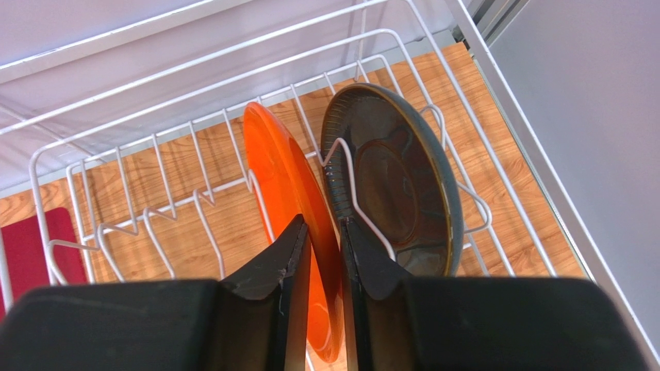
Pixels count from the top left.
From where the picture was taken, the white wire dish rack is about 25.8 centimeters away.
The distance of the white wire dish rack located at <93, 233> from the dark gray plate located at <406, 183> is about 24.1 centimeters.
